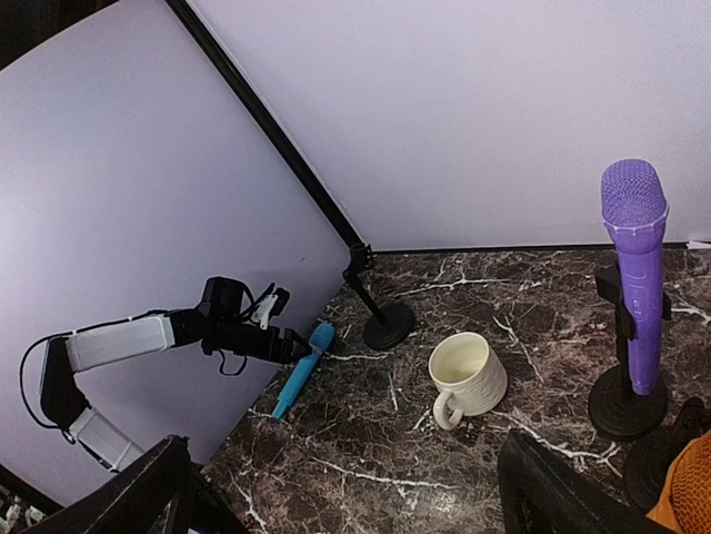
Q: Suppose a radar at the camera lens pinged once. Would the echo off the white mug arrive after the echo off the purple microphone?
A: Yes
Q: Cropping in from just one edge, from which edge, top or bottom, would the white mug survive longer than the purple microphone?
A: Top
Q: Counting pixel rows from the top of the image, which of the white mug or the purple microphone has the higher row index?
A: The white mug
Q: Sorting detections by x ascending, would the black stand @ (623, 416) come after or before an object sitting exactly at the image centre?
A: After
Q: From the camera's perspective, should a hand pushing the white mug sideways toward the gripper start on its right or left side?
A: Right
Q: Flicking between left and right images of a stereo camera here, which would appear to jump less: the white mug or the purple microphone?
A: The white mug
